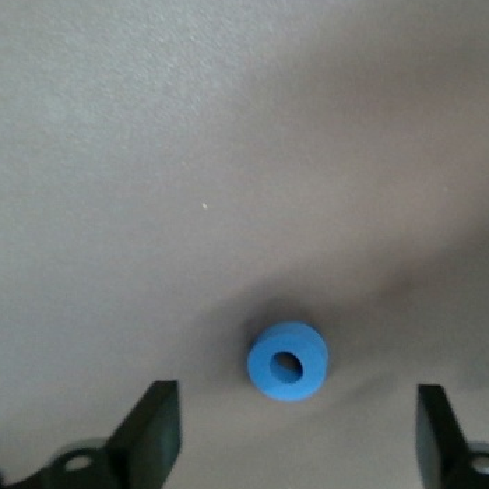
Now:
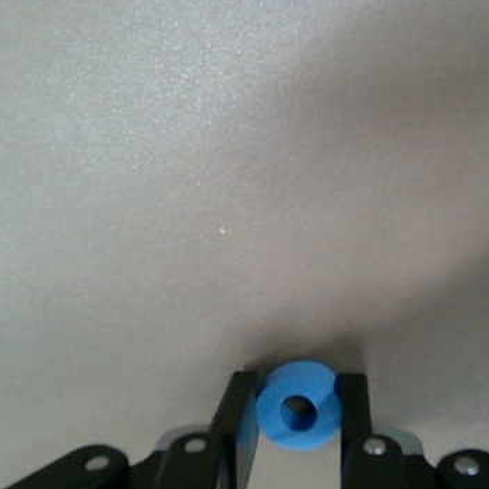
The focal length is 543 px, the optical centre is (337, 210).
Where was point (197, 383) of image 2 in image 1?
[182, 343]
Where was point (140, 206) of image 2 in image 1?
[129, 182]
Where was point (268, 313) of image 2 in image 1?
[246, 280]
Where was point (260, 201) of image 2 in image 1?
[239, 179]
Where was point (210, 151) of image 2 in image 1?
[193, 134]
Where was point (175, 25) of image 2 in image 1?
[161, 19]
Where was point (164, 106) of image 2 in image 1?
[151, 92]
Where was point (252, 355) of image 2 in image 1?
[231, 318]
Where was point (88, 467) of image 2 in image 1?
on the gripper
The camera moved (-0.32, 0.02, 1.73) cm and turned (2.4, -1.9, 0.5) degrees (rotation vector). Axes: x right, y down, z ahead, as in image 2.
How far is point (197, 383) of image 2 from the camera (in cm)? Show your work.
Match in image 1: (182, 343)
Lens distortion: small
Corrected for the turn = (182, 343) rotated by (-2.4, 1.9, -0.5) degrees = (201, 367)
Parallax in y = 367 − 383 = -16 px
Pixels from centre = 367 − 210 = 157 px
Depth = (focal length × move down − pixels from centre × move ahead) / parallax = (543 × 0.02 − 157 × 1.73) / (-16) = (10.86 − 271.61) / (-16) = -260.75 / (-16) = 16.3 cm
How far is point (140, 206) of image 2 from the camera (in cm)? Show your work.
Match in image 1: (129, 182)
Lens distortion: small
Corrected for the turn = (129, 182) rotated by (-2.4, 1.9, -0.5) degrees = (150, 207)
Parallax in x = 150 − 140 = 10 px
Pixels from centre = 150 − 337 = -187 px
Depth = (focal length × move right − pixels from centre × move ahead) / parallax = (543 × (-0.32) − (-187) × 1.73) / 10 = (-173.76 − (-323.51)) / 10 = 149.75 / 10 = 15.0 cm
